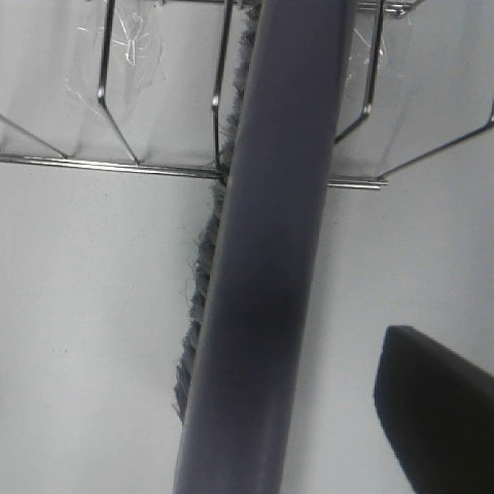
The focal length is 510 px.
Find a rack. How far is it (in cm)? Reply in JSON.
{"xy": [104, 124], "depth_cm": 25.4}
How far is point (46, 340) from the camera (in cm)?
25.9
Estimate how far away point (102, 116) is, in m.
0.254
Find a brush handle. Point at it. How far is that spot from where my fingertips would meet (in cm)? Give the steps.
Where the fingertips would meet: pixel (186, 362), depth ~ 12.0 cm
Brush handle: pixel (268, 257), depth ~ 14.7 cm
Ahead = object depth - fingertip depth = 14.7 - 12.0 = 2.7 cm
Right of the fingertips ~ 2.3 cm
Down from the fingertips ~ -2.3 cm
Straight-line distance = sqrt(ahead**2 + right**2 + down**2) = sqrt(2.7**2 + 2.3**2 + (-2.3)**2) = 4.2 cm
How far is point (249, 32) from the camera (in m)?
0.247
